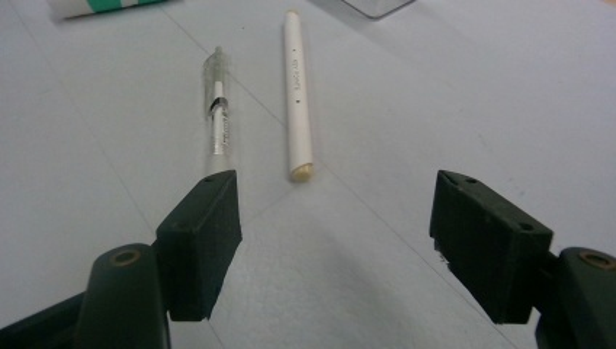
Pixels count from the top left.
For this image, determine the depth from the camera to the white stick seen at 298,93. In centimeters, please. 19.0 cm
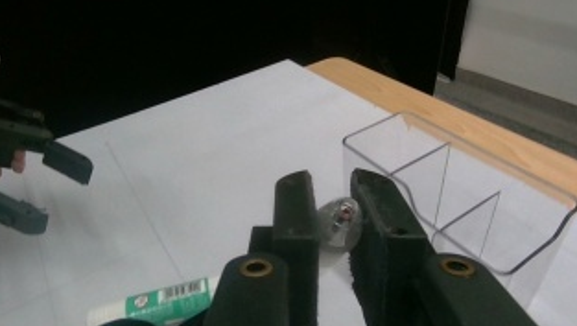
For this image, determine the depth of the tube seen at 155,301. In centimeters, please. 26.8 cm
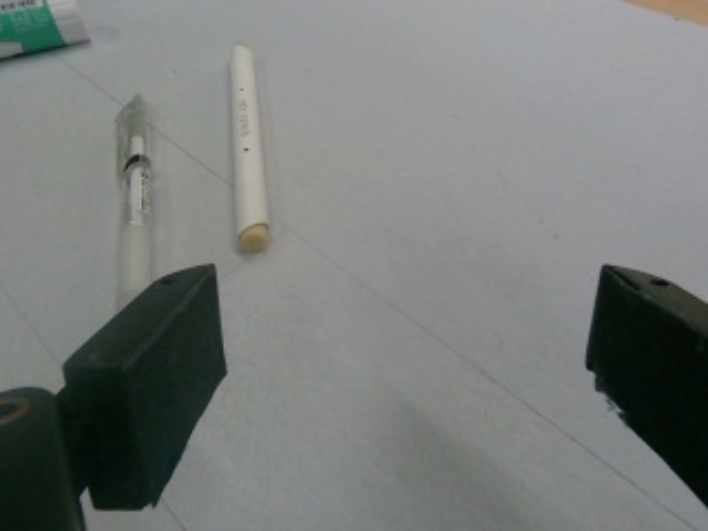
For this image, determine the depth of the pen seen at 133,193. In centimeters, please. 19.6 cm
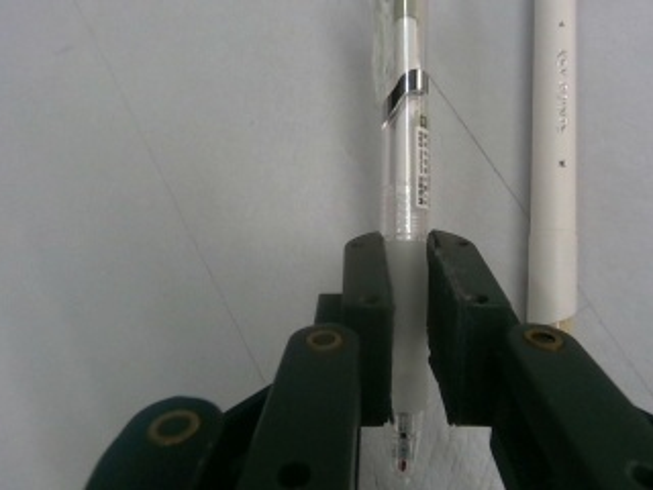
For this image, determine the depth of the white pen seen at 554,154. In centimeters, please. 12.2 cm
